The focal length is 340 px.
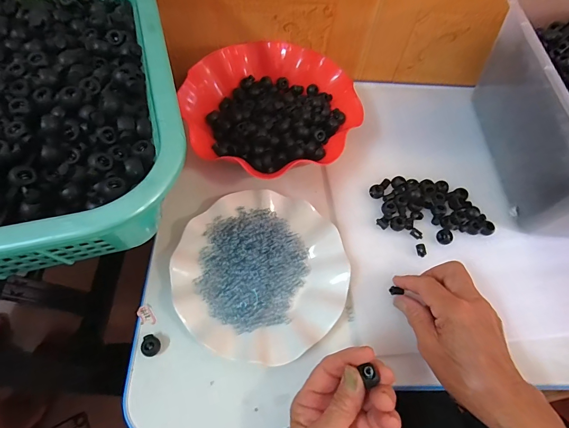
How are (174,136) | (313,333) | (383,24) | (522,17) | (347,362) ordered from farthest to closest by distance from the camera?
1. (383,24)
2. (522,17)
3. (313,333)
4. (347,362)
5. (174,136)

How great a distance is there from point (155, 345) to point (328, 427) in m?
0.179

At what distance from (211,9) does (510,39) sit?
38.3 centimetres

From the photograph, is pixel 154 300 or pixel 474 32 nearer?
pixel 154 300

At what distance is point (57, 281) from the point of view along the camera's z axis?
441mm

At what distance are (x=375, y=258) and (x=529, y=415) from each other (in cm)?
18.3

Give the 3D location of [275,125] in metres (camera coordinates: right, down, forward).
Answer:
(-0.012, -0.111, 0.421)

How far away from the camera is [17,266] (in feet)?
0.788

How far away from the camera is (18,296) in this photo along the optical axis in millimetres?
387

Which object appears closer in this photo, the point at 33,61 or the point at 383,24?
the point at 33,61

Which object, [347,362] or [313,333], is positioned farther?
[313,333]

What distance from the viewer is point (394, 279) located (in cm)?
36.8

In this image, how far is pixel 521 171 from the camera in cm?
41.0

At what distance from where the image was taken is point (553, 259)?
402mm

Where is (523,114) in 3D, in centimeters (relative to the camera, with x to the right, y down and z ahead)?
(28.5, -11.8, 40.2)

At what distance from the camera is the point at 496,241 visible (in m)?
0.407

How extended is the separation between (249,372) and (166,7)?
457 mm

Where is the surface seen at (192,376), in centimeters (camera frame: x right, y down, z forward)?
(-8.9, 15.6, 32.5)

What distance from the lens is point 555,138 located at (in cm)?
34.9

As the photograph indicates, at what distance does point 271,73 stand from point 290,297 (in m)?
0.326

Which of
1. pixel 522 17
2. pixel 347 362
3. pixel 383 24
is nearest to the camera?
pixel 347 362

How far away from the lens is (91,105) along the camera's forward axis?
0.266m

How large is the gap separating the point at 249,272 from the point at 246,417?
13.3 centimetres
